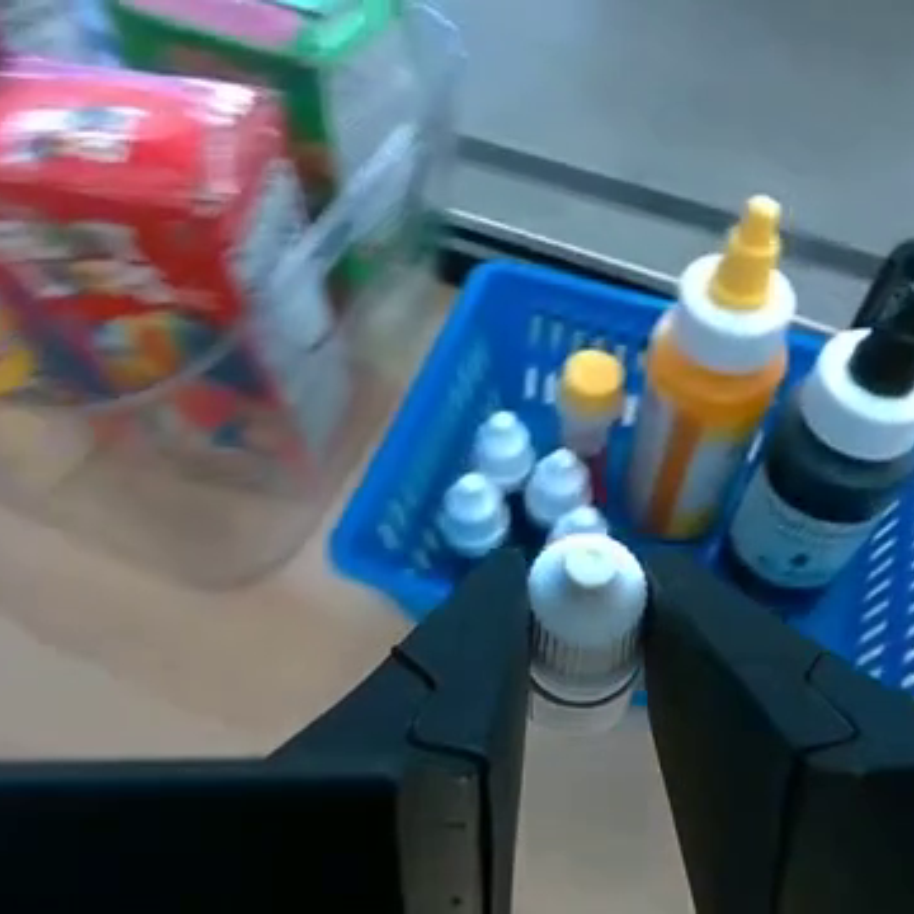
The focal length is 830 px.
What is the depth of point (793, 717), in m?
0.064
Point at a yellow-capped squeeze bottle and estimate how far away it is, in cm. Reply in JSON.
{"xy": [704, 389], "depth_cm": 20.4}
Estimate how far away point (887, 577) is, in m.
0.242
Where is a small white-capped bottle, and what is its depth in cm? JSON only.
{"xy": [582, 610], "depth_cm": 9.4}
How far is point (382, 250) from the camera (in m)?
0.265
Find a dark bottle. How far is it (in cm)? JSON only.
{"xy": [828, 458], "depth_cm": 19.7}
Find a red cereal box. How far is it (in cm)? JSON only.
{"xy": [123, 189], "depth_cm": 17.8}
